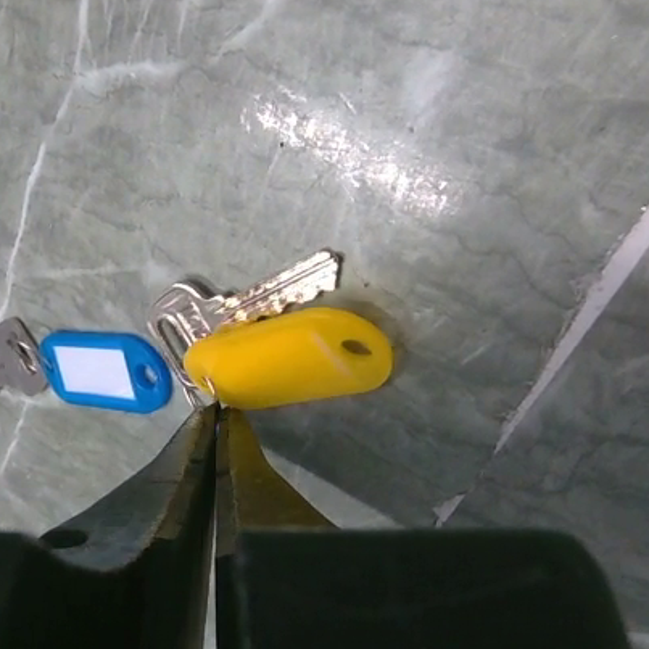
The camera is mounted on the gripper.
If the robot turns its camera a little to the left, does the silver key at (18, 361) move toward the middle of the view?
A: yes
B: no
A
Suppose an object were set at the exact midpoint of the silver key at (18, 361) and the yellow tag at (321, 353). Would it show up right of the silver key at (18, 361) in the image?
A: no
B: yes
B
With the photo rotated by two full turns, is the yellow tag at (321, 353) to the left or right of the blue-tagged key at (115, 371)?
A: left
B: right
B
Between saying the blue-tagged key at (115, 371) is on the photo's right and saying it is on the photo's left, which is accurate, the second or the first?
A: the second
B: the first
A
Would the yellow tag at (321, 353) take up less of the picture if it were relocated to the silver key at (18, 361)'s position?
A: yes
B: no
A
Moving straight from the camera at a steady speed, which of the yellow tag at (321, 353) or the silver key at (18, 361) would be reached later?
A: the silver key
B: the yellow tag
A
